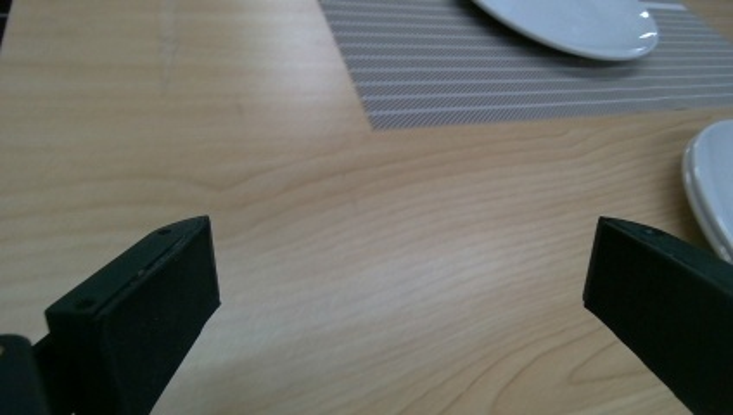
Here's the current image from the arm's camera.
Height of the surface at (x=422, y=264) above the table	0.0cm
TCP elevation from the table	5.2cm
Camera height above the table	14.7cm
